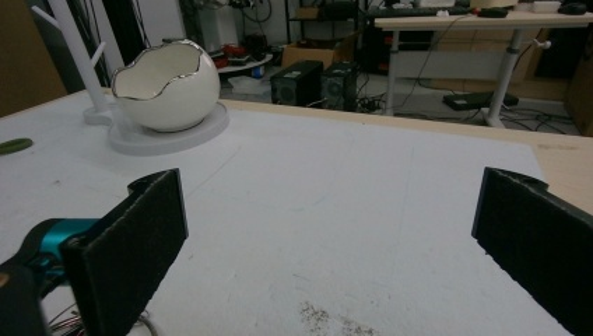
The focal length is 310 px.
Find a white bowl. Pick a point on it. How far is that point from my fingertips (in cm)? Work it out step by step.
Where the fingertips would meet: pixel (320, 185), depth ≈ 11.2 cm
White bowl: pixel (171, 87), depth ≈ 35.2 cm
Forward = object depth - fingertip depth = 35.2 - 11.2 = 24.0 cm
Right of the fingertips ≈ -15.4 cm
Down from the fingertips ≈ -10.0 cm
Straight-line distance = √(forward² + right² + down²) = √(24.0² + (-15.4)² + (-10.0)²) = 30.2 cm
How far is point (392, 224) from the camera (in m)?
0.255
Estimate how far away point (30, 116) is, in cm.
52.5
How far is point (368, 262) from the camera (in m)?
0.223
